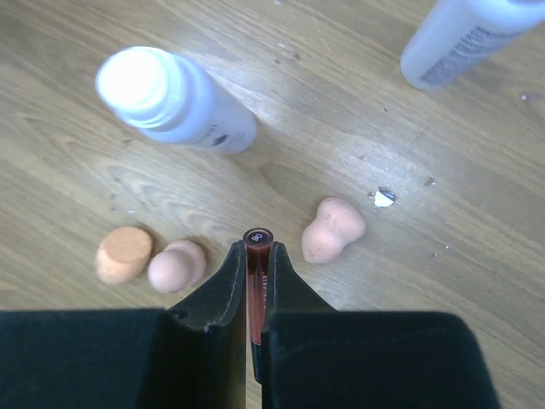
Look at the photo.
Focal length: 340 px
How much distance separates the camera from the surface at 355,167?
27.0 centimeters
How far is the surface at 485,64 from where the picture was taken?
24.9 centimeters
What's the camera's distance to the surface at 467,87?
25.2 centimeters
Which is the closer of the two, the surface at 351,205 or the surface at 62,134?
the surface at 351,205
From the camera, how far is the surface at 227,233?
29.0 centimeters
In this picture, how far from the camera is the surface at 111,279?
27.4 centimeters
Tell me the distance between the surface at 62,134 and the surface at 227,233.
17.6 centimeters
